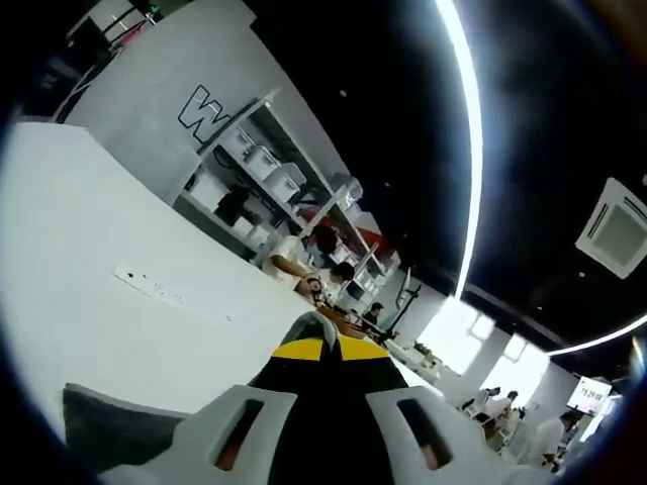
depth from camera for the surface at (220, 188)
Answer in meters. Round it.
=> roughly 2.0 metres
Compute the depth of the surface at (443, 290) in camera coordinates. Answer in meters. Round it.
=> roughly 4.9 metres
Now determine: the surface at (404, 347) or the surface at (458, 285), which is farther from the camera?
=> the surface at (458, 285)
